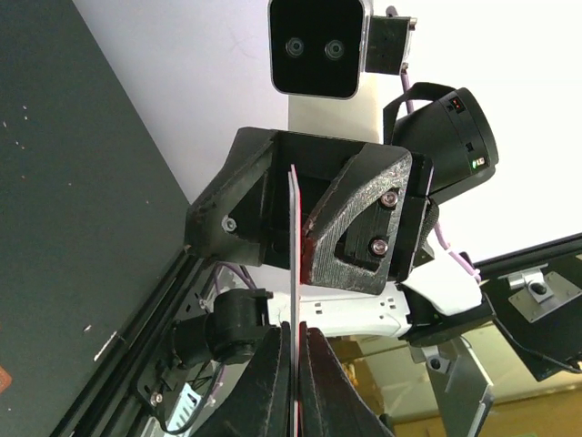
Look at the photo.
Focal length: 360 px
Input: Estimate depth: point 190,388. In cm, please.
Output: Close to 50.5 cm.
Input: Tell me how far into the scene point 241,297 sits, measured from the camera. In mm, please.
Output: That's 464 mm.
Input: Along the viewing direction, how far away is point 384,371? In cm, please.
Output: Roughly 322.9 cm.
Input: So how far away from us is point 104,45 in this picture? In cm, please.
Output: Around 63.8 cm.
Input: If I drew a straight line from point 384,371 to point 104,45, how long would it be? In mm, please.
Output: Approximately 3307 mm.
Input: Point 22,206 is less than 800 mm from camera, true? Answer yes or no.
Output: yes
